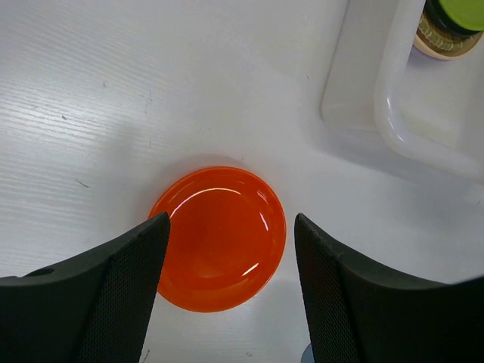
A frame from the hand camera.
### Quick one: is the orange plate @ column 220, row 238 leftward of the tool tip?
yes

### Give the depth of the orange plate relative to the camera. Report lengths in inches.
Approximately 12.2 inches.

